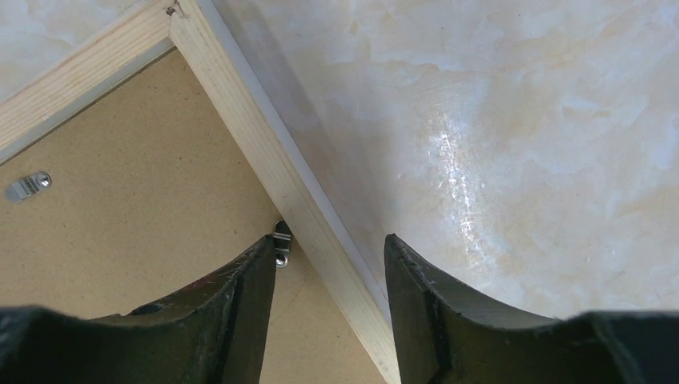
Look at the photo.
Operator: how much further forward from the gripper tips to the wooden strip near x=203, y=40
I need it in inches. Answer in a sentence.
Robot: Along the gripper's pointing direction, the wooden strip near x=203, y=40 lies ahead of the fingertips by 1.5 inches.
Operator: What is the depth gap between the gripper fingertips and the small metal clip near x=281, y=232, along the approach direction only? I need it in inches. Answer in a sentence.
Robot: The gripper's remaining advance to be level with the small metal clip near x=281, y=232 is 0.2 inches.
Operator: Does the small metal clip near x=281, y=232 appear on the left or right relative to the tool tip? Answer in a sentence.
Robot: To line up with the small metal clip near x=281, y=232, the gripper must shift left.
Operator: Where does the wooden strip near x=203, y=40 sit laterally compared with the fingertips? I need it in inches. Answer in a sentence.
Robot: In the left-right direction, the wooden strip near x=203, y=40 is displaced from the claw by 1.7 inches left.
